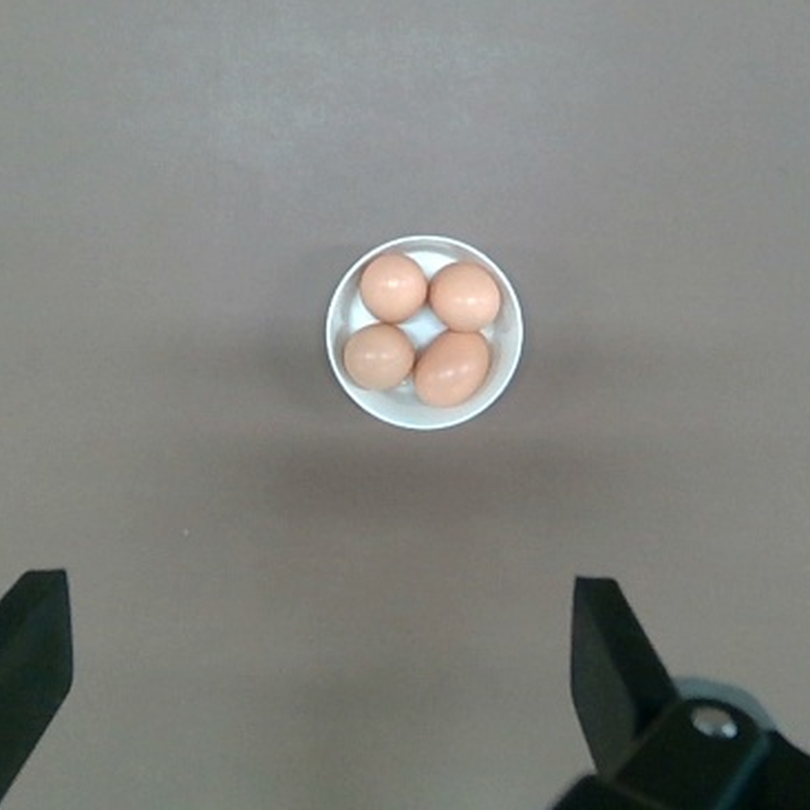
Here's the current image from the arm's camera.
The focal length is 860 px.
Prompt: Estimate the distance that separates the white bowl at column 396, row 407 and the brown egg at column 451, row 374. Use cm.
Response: 4.2cm

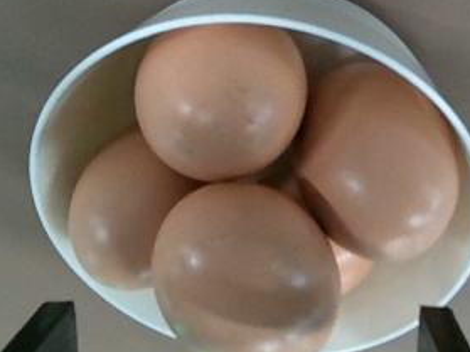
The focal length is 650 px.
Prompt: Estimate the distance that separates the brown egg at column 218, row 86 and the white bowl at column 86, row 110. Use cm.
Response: 5.0cm

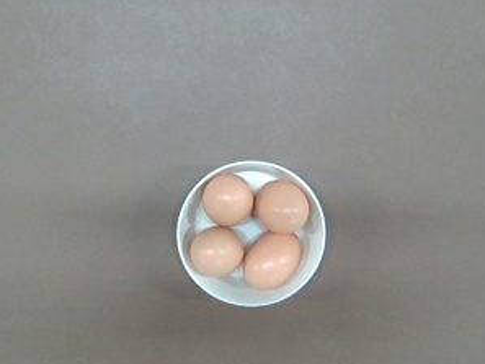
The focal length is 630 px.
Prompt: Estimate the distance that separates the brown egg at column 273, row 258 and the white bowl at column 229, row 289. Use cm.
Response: 4.7cm

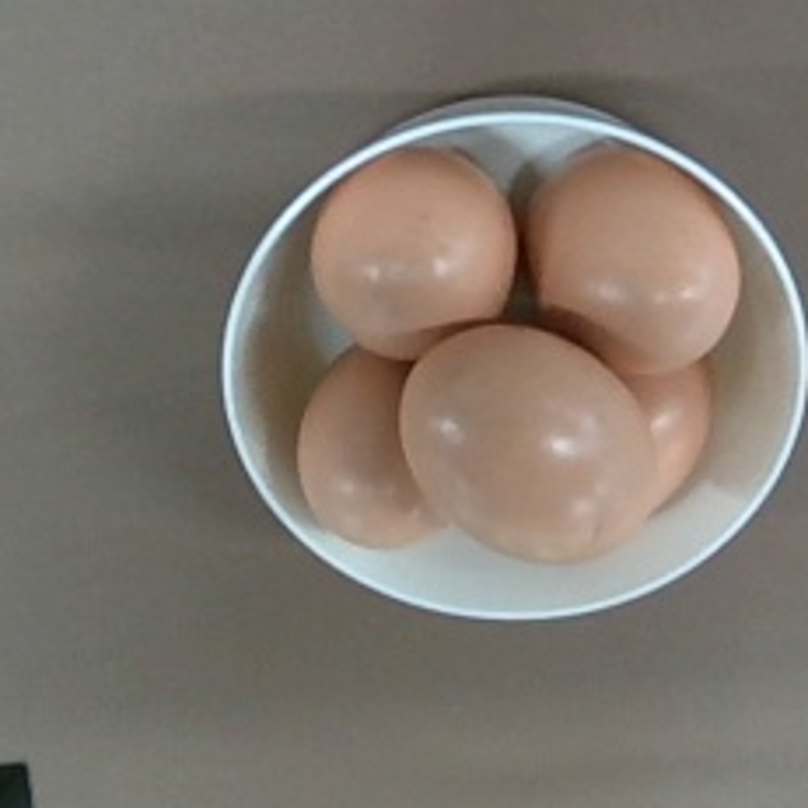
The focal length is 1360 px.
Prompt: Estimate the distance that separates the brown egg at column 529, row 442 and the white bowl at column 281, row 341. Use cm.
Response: 6.8cm

